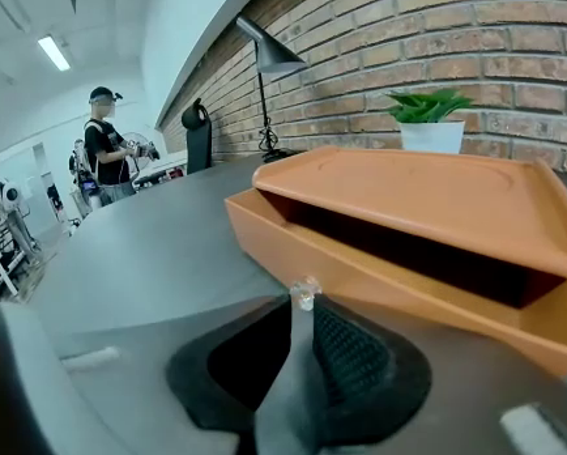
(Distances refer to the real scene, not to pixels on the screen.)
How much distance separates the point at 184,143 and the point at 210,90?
1434 mm

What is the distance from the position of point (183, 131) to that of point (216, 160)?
1069 millimetres

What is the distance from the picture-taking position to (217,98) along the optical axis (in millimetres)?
1136

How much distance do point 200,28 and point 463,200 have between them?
1275mm

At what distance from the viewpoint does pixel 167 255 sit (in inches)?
10.07

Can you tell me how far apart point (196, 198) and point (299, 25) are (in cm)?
66.4

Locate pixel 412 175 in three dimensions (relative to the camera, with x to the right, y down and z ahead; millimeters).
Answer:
(101, -38, 132)

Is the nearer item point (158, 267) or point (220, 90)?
point (158, 267)

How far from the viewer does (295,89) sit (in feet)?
2.051

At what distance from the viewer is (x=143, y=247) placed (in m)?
0.289

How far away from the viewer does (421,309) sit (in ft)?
0.268

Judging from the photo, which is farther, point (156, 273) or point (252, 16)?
point (252, 16)

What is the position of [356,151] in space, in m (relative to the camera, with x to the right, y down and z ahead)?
(0.097, -0.101, 0.239)

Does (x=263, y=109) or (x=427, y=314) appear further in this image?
(x=263, y=109)

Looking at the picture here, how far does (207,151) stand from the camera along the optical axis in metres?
1.138

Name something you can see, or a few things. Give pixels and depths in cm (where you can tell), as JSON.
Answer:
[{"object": "shallow drawer", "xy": [405, 281]}, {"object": "flat orange plastic box", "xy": [434, 195], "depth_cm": 10.1}, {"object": "small clear knob", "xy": [303, 290]}]

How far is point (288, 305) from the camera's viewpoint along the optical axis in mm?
107

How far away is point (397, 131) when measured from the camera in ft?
1.420
